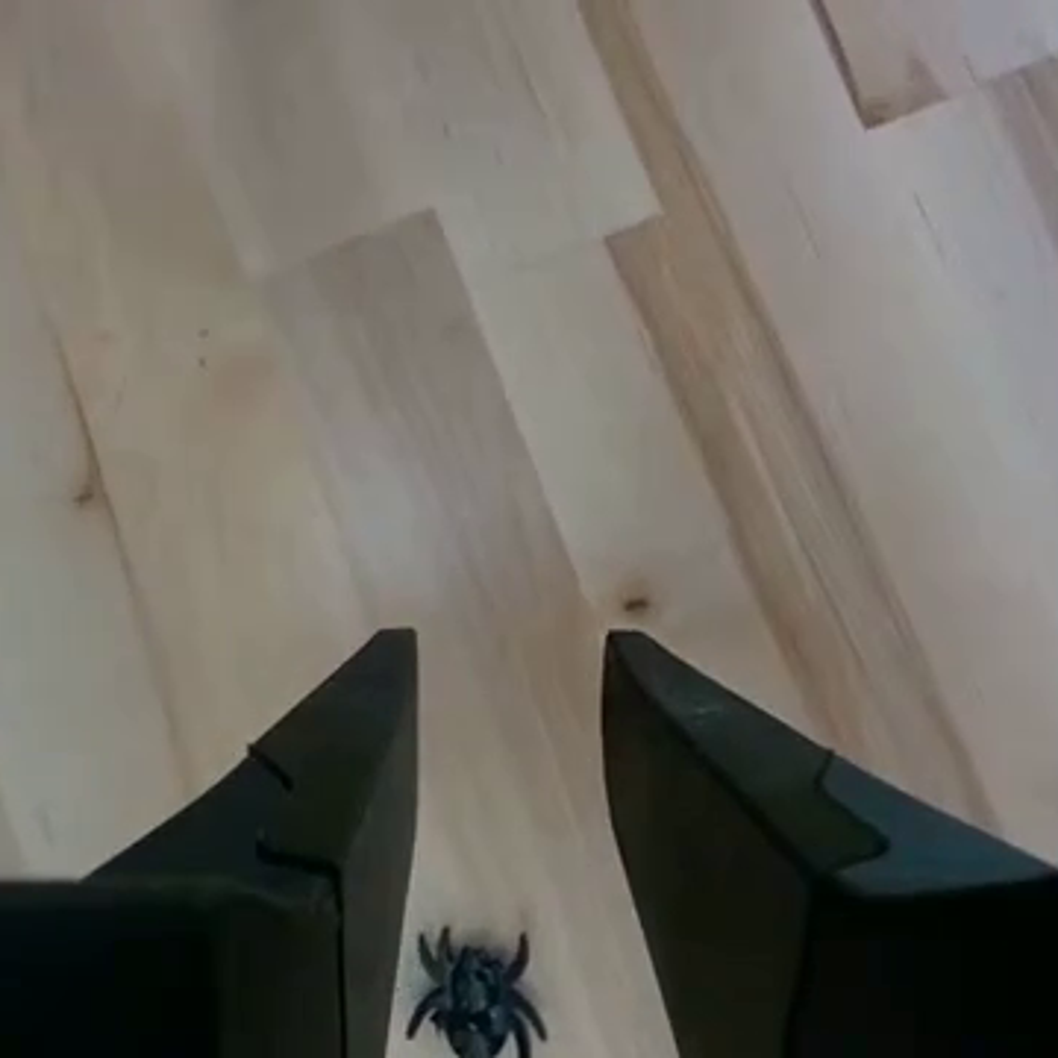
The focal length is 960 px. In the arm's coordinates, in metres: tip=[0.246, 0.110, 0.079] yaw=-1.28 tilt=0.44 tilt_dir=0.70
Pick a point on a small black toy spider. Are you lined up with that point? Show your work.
Small black toy spider: pixel (471, 991)
Where the gripper would land: (569, 635)
Error right in the image ~ -0.018 m
Error up in the image ~ -0.072 m
Image right, in the arm's axes = (cos(yaw), sin(yaw)) = (cos(-1.28), sin(-1.28)) = (0.287, -0.958)
Image up, in the arm's axes = (-sin(yaw), cos(yaw)) = (0.958, 0.287)
Move = error right * image right + error up * image up = -0.018 * (0.287, -0.958) + (-0.072) * (0.958, 0.287) = (-0.074, -0.003) m
New position = tip + move = (0.246, 0.110) + (-0.074, -0.003) = (0.172, 0.107) m
Distance to move = sqrt((-0.074)**2 + (-0.003)**2) = 0.074 m
Lined up (within 0.02 m)? 0.074 >= 0.02, so no
